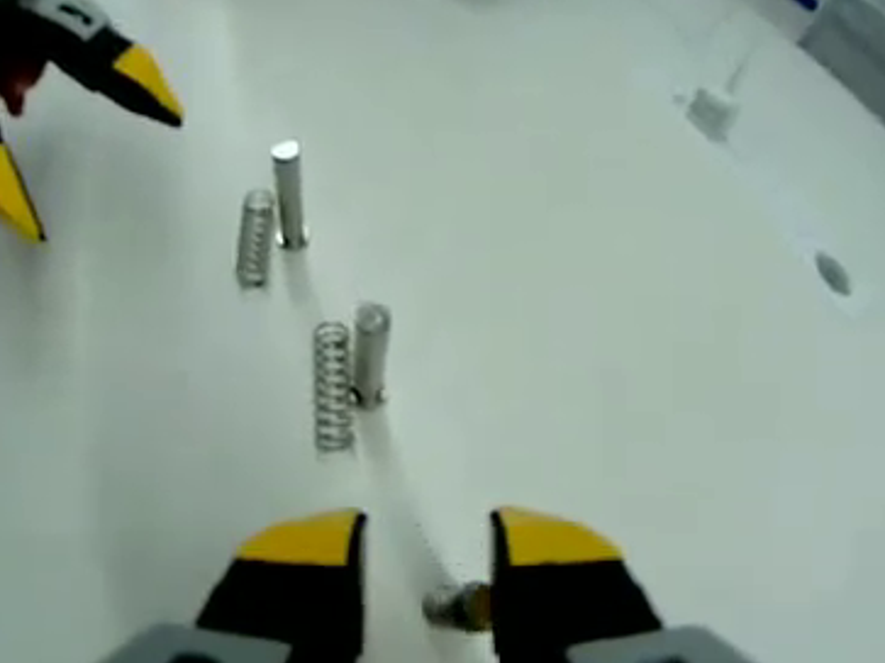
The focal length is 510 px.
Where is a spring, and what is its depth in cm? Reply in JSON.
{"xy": [332, 340], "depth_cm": 21.0}
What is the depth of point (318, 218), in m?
0.26
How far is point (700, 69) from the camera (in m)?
0.49
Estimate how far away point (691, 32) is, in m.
0.57
